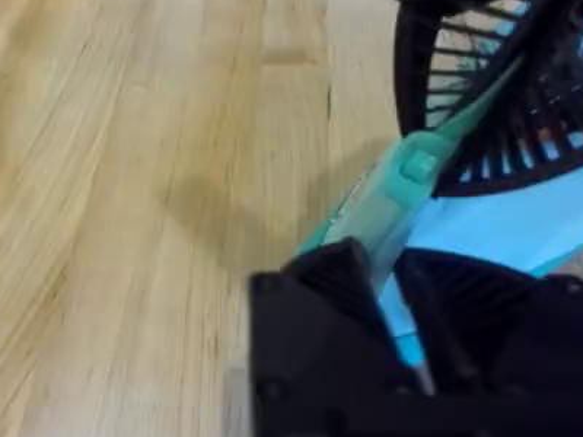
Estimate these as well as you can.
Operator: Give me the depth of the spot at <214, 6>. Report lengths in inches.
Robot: 15 in
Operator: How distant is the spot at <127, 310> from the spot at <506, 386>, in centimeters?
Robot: 20 cm
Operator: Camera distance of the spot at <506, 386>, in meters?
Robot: 0.11 m
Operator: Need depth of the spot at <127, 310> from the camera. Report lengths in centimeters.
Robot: 26 cm
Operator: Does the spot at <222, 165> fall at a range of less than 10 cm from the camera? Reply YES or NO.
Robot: NO
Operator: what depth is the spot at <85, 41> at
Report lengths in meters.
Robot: 0.36 m
